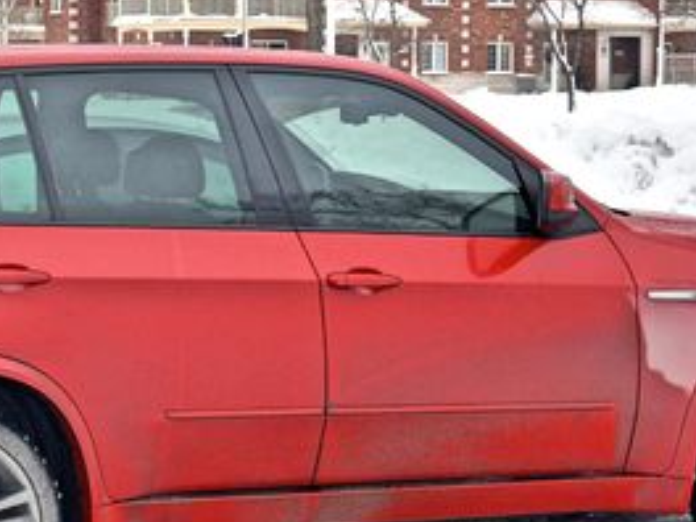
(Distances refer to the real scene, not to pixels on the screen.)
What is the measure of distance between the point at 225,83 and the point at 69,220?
716 mm

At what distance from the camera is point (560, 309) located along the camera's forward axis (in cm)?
644

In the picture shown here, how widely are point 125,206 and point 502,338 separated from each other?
1203mm

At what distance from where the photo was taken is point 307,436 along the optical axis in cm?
609

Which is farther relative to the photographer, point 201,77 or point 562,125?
point 562,125

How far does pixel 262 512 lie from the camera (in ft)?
19.9

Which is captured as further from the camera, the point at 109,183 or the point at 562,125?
the point at 562,125

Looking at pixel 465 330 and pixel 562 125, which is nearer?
pixel 465 330

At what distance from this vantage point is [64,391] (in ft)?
19.0

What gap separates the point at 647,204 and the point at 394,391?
34.6 ft

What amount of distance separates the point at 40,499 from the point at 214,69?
1410mm

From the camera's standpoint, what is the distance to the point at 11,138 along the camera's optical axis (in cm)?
593

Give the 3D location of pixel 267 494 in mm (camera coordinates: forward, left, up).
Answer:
(6064, 228, -661)

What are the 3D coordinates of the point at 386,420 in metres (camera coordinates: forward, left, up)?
(6.21, -0.11, -0.46)

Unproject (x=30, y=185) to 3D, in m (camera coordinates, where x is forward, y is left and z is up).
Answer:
(5.88, 0.88, 0.21)

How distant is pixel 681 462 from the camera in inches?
260

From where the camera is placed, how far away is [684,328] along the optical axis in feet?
21.6

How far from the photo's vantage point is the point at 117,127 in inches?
240

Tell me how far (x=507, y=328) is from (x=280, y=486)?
0.84 metres

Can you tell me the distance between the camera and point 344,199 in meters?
6.30

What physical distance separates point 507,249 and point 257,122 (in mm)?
846
